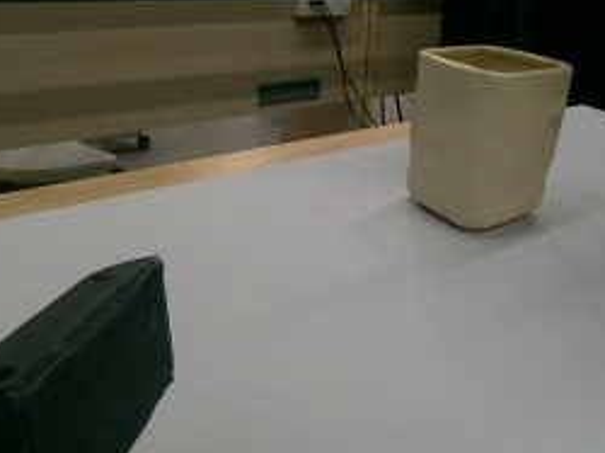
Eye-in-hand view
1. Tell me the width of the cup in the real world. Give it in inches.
3.9 inches
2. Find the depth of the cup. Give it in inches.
12.1 inches
